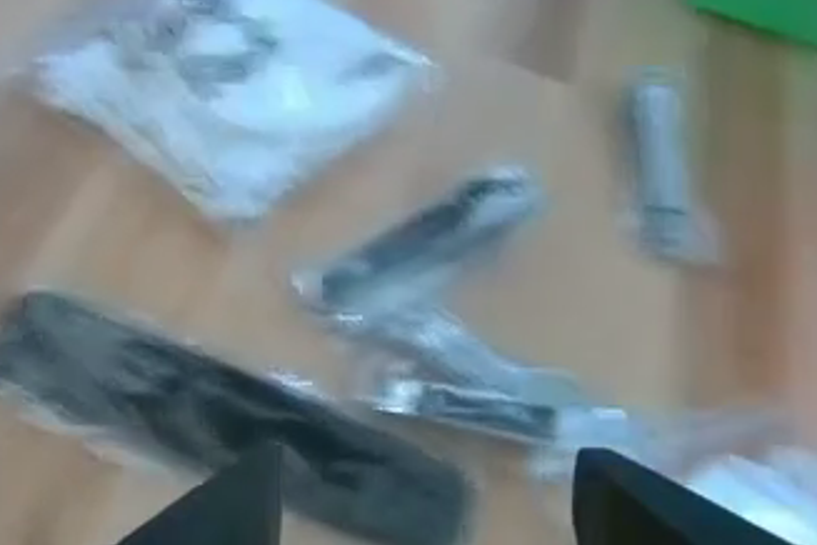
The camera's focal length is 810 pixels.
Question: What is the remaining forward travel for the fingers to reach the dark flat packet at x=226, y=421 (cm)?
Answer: Around 8.9 centimetres forward.

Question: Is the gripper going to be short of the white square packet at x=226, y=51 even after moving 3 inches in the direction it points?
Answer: Yes

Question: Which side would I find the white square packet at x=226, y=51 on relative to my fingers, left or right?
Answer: Left, no doubt.

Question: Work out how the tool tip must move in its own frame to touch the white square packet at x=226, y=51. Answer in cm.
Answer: The gripper should go 5.4 centimetres to the left, 5.5 centimetres up and 16.5 centimetres forward.

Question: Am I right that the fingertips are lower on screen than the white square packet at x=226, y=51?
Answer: Yes.

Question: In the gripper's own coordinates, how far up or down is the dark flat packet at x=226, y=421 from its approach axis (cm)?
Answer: The up/down offset of the dark flat packet at x=226, y=421 from the tool axis, in the gripper's frame, is 3.3 centimetres down.

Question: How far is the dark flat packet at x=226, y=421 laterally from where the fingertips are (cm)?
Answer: I'd say 4.6 centimetres to the left.

